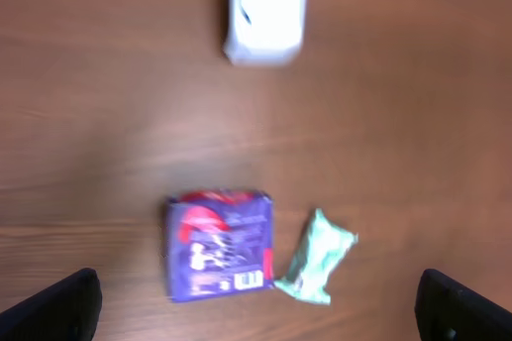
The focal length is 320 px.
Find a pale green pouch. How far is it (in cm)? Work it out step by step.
Pixel: (327, 242)
Edge pixels: (298, 299), (339, 227)
Apparent size = √((339 - 298)² + (299 - 227)²) = 83 px
Actual size ≈ 11.8 cm
Depth = focal length × actual size / apparent size = 320 × 11.8 / 83 = 45.5 cm
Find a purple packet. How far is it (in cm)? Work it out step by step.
Pixel: (219, 220)
Edge pixels: (219, 190), (219, 295)
Apparent size = 295 - 190 = 105 px
Actual size ≈ 12.4 cm
Depth = focal length × actual size / apparent size = 320 × 12.4 / 105 = 37.8 cm
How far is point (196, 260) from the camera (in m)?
0.367
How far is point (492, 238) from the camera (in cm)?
61.1
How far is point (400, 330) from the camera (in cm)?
53.6
